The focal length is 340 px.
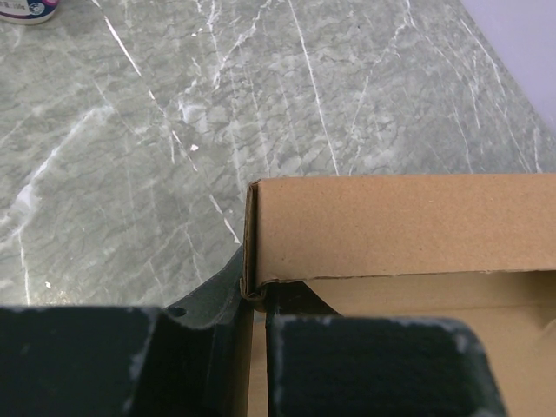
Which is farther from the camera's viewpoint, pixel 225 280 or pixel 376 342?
pixel 225 280

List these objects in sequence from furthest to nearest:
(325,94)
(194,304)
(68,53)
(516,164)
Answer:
(516,164) > (325,94) > (68,53) > (194,304)

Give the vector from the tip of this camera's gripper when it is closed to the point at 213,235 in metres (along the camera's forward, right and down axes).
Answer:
(0.116, -0.044, 0.002)

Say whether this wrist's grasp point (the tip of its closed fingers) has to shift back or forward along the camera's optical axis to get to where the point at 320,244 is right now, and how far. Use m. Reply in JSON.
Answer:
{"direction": "back", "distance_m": 0.054}

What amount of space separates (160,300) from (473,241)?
201 millimetres

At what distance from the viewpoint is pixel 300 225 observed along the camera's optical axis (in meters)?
0.097

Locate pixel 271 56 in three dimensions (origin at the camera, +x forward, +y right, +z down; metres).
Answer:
(0.354, -0.006, -0.162)

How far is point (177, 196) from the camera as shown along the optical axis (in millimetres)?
263

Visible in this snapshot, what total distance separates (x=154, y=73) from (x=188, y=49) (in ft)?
0.147

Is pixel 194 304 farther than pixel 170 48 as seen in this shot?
No

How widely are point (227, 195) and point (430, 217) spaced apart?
0.202 metres

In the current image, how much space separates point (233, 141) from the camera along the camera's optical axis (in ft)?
0.984

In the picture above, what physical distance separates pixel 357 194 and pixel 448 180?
0.096 ft

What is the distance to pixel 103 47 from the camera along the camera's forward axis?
277 millimetres

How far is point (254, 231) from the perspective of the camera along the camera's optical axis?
0.101 meters

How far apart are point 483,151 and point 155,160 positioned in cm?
43.1

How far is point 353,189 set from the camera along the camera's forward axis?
0.102 m

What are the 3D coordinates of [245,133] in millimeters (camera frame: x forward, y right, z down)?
(308, -28, -70)

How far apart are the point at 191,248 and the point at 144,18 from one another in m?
0.214

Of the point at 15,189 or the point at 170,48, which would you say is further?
the point at 170,48

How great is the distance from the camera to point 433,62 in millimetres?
487

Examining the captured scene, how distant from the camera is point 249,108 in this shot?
1.049 ft

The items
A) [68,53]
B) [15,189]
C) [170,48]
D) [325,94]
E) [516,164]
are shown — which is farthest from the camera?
[516,164]

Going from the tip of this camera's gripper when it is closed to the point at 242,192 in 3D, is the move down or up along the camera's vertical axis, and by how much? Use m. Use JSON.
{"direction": "up", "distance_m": 0.033}

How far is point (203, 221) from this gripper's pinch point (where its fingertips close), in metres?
0.127

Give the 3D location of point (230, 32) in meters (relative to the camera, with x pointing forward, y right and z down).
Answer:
(0.340, -0.047, -0.179)

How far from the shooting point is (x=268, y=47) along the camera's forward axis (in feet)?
1.170
